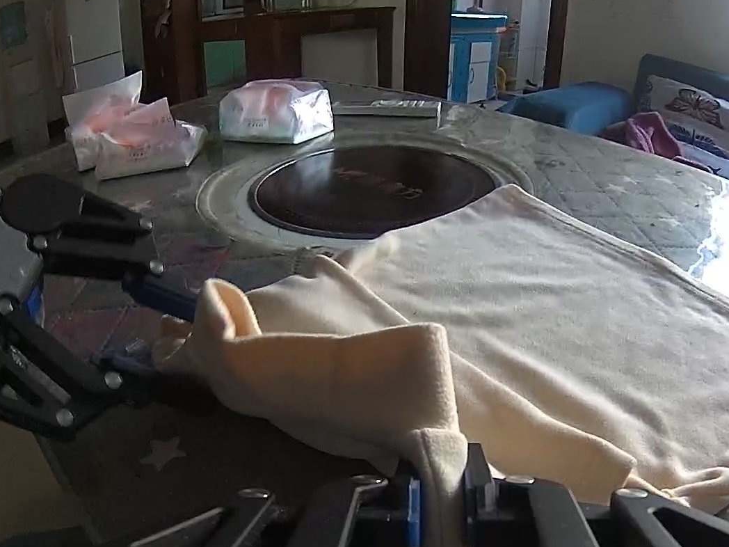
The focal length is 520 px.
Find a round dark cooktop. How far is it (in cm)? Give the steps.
Position in the image: (337, 193)
Endpoints: (248, 199), (496, 183)
Size in pixels = √((496 - 248)² + (199 - 183)²) = 249 px
Real size ≈ 23.6 cm
Distance from the camera = focal length × real size / size in pixels = 520 × 23.6 / 249 = 49.3 cm
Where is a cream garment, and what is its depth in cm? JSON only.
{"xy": [593, 369], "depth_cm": 26.0}
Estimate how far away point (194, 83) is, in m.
3.229
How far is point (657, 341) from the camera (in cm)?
28.1
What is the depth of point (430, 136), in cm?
60.9
